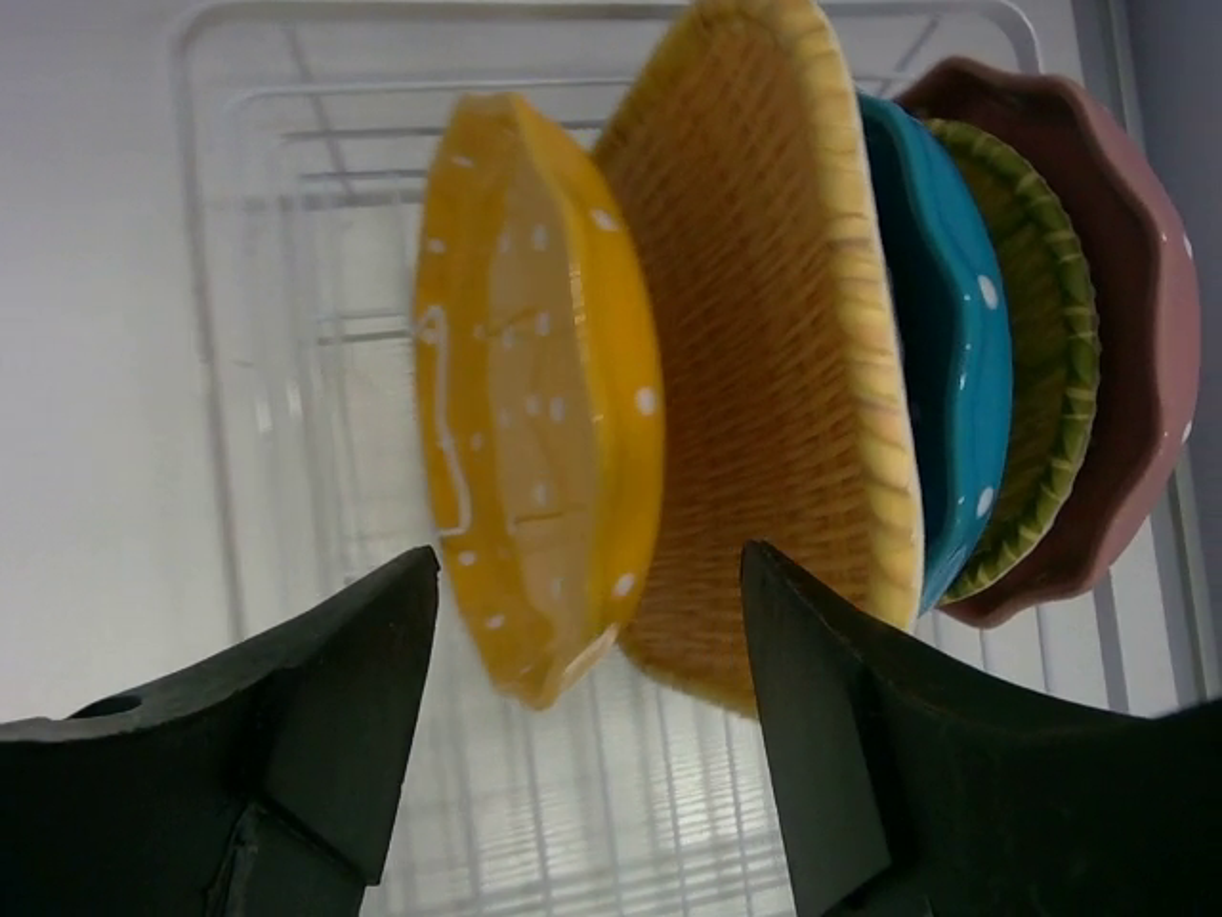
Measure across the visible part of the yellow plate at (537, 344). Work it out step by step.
Physical size ≈ 16.3 cm
Edge pixels: (525, 99), (554, 698)
Size in pixels = √((554 − 525)² + (698 − 99)²) = 600 px
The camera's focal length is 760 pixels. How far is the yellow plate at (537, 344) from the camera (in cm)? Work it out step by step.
Distance from the camera = focal length × physical size ÷ size in pixels = 760 × 16.3 ÷ 600 = 20.6 cm
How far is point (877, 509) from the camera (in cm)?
15.2
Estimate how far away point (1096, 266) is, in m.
0.206
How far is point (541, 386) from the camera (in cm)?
20.3
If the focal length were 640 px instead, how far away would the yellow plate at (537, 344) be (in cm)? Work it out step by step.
Distance from the camera = focal length × physical size ÷ size in pixels = 640 × 16.3 ÷ 600 = 17.4 cm
